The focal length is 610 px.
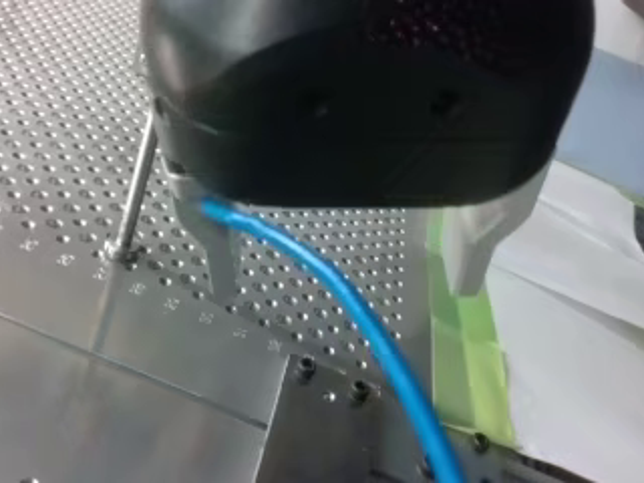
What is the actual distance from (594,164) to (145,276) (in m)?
0.84

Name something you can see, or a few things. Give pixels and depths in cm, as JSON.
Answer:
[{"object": "thin upright post", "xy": [137, 182], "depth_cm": 31.8}]

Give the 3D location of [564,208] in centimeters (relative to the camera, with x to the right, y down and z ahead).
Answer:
(29.8, -4.0, 76.9)

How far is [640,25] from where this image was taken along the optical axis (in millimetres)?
1449

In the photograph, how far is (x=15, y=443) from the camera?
0.23m

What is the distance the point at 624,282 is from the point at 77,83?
556 millimetres

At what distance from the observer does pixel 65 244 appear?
1.079 feet

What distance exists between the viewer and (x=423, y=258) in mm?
482

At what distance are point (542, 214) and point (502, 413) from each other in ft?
1.30

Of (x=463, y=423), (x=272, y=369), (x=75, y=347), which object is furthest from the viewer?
(x=463, y=423)

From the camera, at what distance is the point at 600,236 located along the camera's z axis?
0.77 meters

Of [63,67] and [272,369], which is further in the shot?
[63,67]

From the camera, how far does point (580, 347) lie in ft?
1.56

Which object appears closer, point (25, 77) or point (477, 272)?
point (477, 272)

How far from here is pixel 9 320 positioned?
0.892ft

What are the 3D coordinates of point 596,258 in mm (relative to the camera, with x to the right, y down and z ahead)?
(297, 19, 677)

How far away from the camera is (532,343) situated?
44.5 centimetres

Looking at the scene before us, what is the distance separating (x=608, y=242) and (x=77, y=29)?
2.110ft
